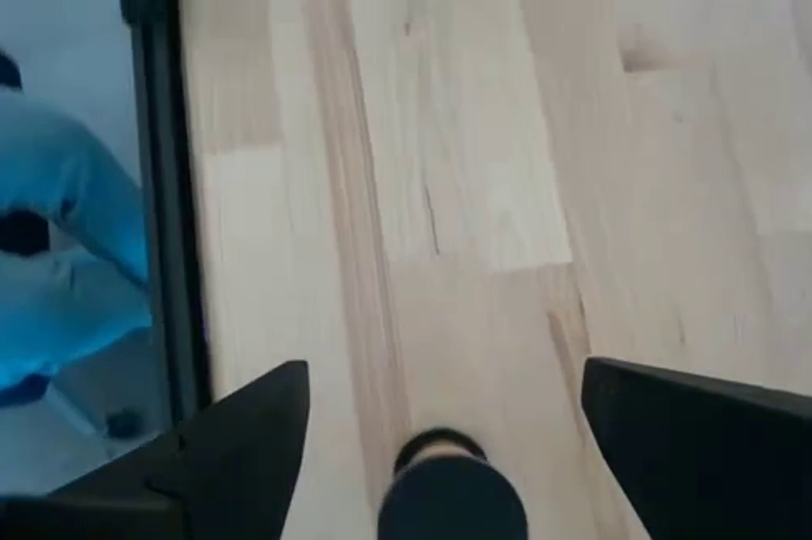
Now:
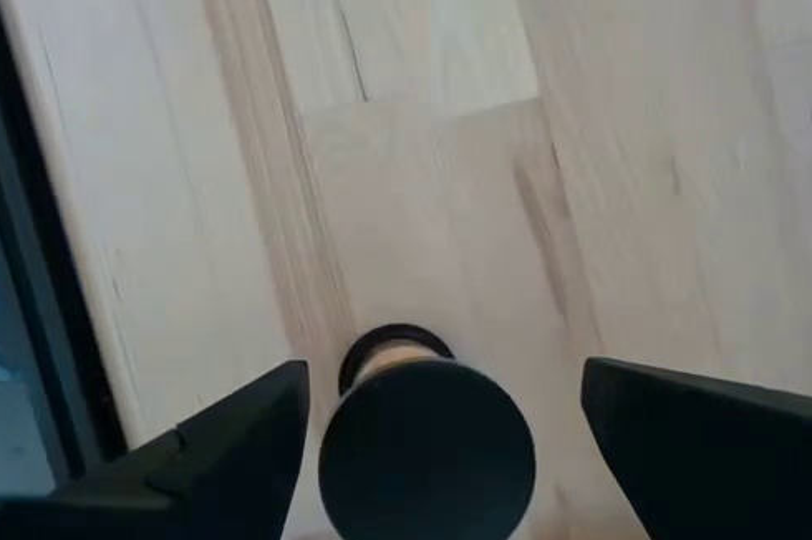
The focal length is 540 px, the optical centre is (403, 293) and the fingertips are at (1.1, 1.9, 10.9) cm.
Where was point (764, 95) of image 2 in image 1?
[759, 274]
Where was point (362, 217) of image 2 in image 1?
[425, 341]
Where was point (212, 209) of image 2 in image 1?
[315, 323]
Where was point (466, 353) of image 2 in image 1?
[497, 458]
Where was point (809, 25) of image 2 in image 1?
[796, 223]
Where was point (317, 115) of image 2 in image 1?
[400, 262]
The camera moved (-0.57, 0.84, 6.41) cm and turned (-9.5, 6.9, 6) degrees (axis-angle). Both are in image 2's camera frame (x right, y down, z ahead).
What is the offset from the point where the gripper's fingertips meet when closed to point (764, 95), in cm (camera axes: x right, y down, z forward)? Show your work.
In image 1: (759, 274)
Lens distortion: small
With the camera's turn undone = (759, 274) rotated by (9.5, -6.9, -6) degrees = (671, 155)
Disparity in x = 671 − 764 = -93 px
Pixels from centre = 671 − 403 = 268 px
Depth = (focal length × move right − pixels from centre × move ahead) / disparity = (540 × (-0.57) − 268 × 6.41) / (-93) = (-307.8 − 1717.88) / (-93) = -2025.68 / (-93) = 21.8 cm
Right of the camera ≈ 14.8 cm
Down from the camera ≈ -8.1 cm
Offset = (right, down, depth) − fingertips = (14.8, -8.1, 21.8) − (1.1, 1.9, 10.9) = (13.7, -10.0, 10.9) cm
Is that point where the fingertips would close? no
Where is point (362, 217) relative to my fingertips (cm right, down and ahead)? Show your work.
In image 1: (425, 341)
Lens distortion: small
With the camera's turn undone = (425, 341) rotated by (9.5, -6.9, -6) degrees = (360, 252)
Disparity in y = 252 − 217 = 35 px
Pixels from centre = 252 − 293 = -41 px
Depth = (focal length × move down − pixels from centre × move ahead) / disparity = (540 × 0.84 − (-41) × 6.41) / 35 = (453.6 − (-262.81)) / 35 = 716.41 / 35 = 20.5 cm
Right of the camera = (x − centre x) × depth / focal length = (362 − 403) × 20.5 / 540 = -1.6 cm
Down from the camera = (y − centre y) × depth / focal length = (217 − 293) × 20.5 / 540 = -2.9 cm
Offset = (right, down, depth) − fingertips = (-1.6, -2.9, 20.5) − (1.1, 1.9, 10.9) = (-2.7, -4.8, 9.6) cm
Is that point where the fingertips would close? no
